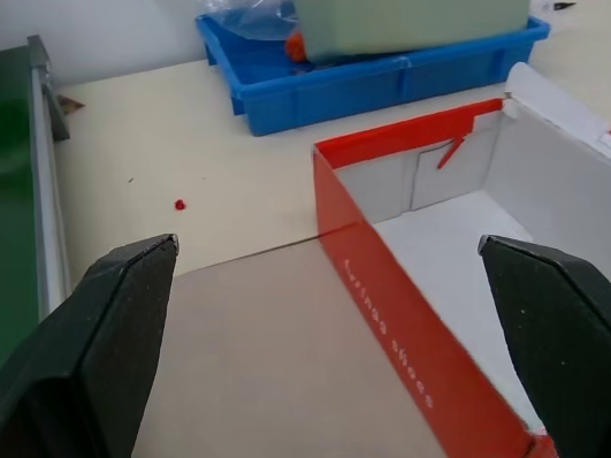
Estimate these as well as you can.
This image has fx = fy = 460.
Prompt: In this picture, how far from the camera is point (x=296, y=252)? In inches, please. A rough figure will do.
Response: 13 in

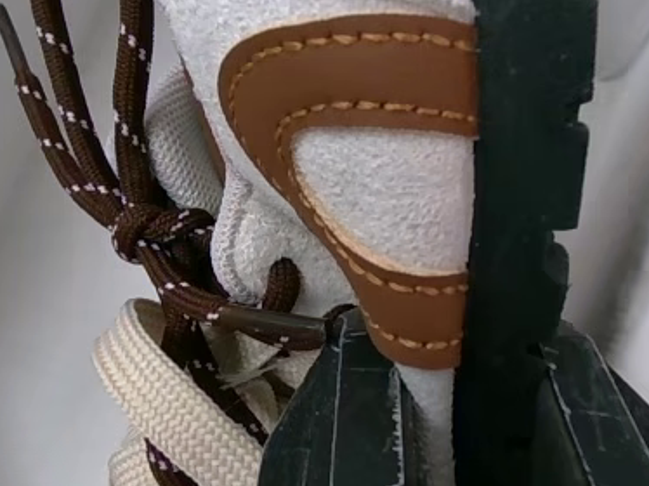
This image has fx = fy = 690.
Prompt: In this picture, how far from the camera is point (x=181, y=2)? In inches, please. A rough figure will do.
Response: 3 in

